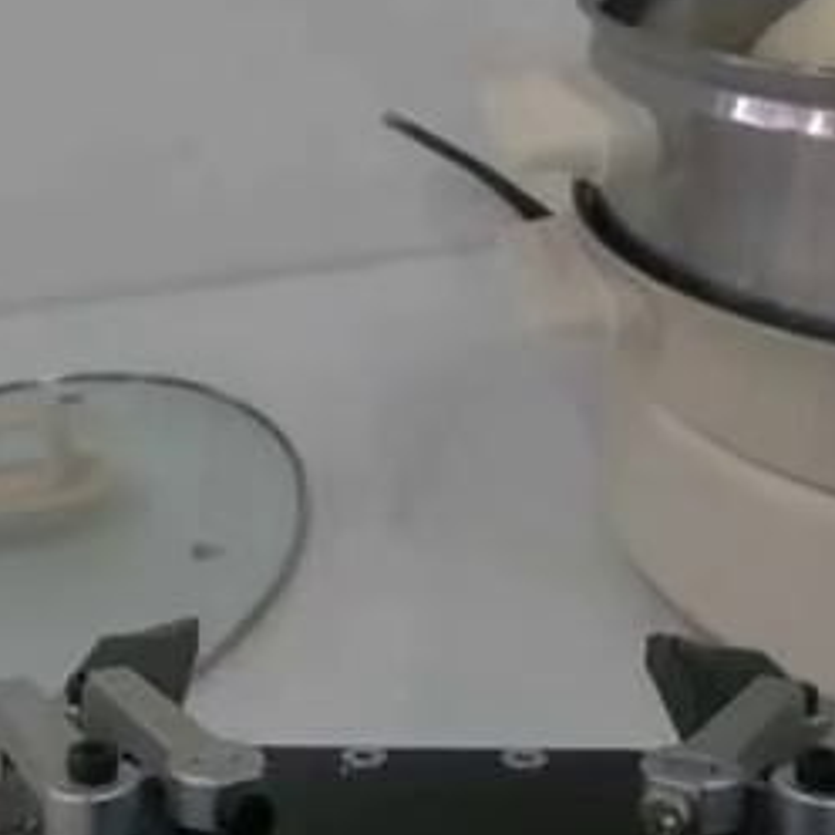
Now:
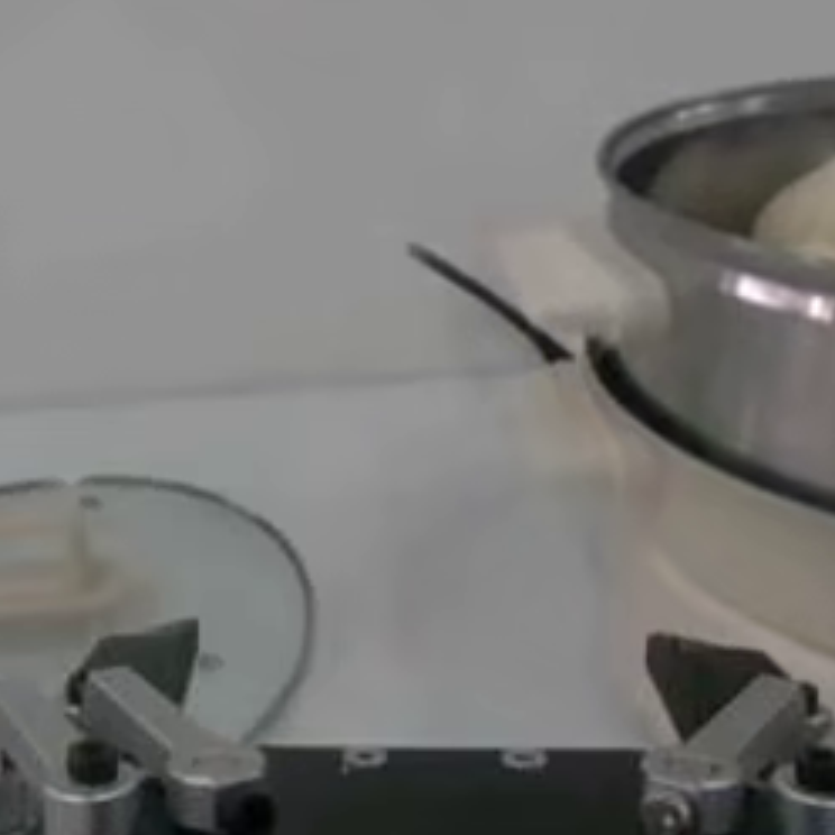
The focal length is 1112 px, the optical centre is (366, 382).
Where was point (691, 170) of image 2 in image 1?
[678, 6]
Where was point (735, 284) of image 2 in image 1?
[730, 107]
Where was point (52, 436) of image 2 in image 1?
[30, 338]
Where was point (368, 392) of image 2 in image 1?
[352, 274]
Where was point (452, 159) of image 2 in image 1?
[425, 24]
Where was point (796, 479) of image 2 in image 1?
[798, 312]
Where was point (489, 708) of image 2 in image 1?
[491, 578]
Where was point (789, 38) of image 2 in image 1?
out of view
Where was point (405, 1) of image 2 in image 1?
out of view
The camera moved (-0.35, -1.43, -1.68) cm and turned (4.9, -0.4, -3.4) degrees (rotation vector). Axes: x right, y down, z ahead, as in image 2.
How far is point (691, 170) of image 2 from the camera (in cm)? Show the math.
Match in image 1: (678, 6)
Lens distortion: small
Corrected for the turn = (678, 6) rotated by (-4.9, 0.4, 3.4) degrees = (697, 127)
Disparity in y = 127 − 170 = -43 px
Pixels from centre = 127 − 382 = -255 px
Depth = (focal length × move down − pixels from centre × move ahead) ÷ disparity = (1112 × (-1.43) − (-255) × (-1.68)) ÷ (-43) = (-1590.16 − 428.4) ÷ (-43) = -2018.56 ÷ (-43) = 46.9 cm
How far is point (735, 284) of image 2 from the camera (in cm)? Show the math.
Match in image 1: (730, 107)
Lens distortion: small
Corrected for the turn = (730, 107) rotated by (-4.9, 0.4, 3.4) degrees = (745, 227)
Disparity in y = 227 − 284 = -57 px
Pixels from centre = 227 − 382 = -155 px
Depth = (focal length × move down − pixels from centre × move ahead) ÷ disparity = (1112 × (-1.43) − (-155) × (-1.68)) ÷ (-57) = (-1590.16 − 260.4) ÷ (-57) = -1850.56 ÷ (-57) = 32.5 cm
